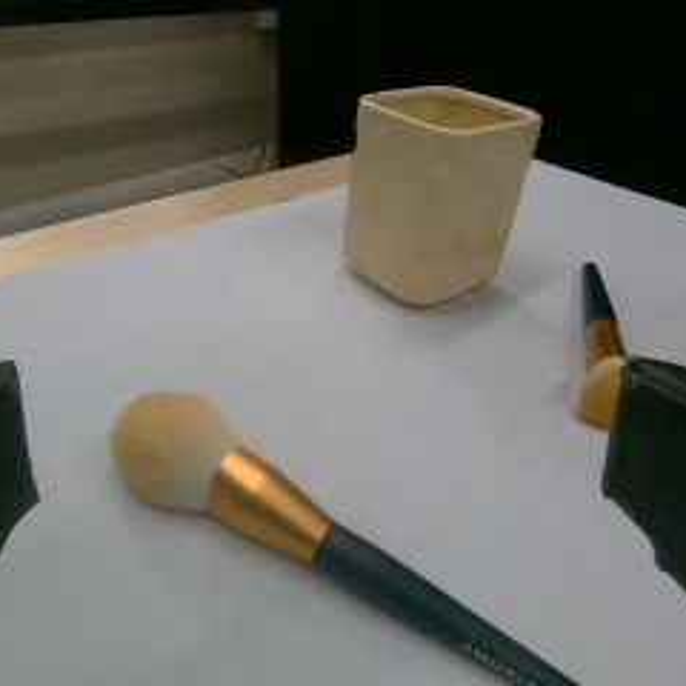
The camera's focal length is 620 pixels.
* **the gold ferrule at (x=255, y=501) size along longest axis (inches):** 1.7
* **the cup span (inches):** 5.3
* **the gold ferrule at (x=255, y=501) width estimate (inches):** 0.9
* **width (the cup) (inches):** 3.8
